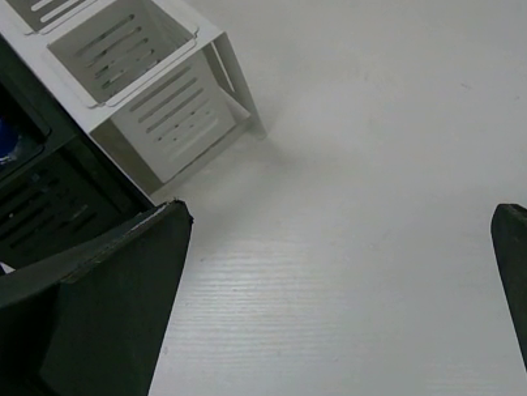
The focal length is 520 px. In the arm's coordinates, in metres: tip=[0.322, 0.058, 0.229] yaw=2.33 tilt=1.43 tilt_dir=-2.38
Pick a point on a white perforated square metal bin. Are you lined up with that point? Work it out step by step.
White perforated square metal bin: at (149, 77)
Spot straight below the gripper: (368, 359)
Error right in the picture ≈ -0.127 m
Error up in the picture ≈ 0.144 m
Picture right, in the arm's axes = (cos(yaw), sin(yaw)) = (cos(2.33), sin(2.33)) = (-0.688, 0.725)
Picture up, in the arm's axes = (-sin(yaw), cos(yaw)) = (-0.725, -0.688)
Move = error right × picture right + error up × picture up = -0.127 × (-0.688, 0.725) + 0.144 × (-0.725, -0.688) = (-0.017, -0.191) m
Target = tip + move = (0.322, 0.058) + (-0.017, -0.191) = (0.305, -0.133) m
Length of the move = √((-0.017)² + (-0.191)²) = 0.192 m
Lined up (within 0.02 m)? 0.192 ≥ 0.02, so no
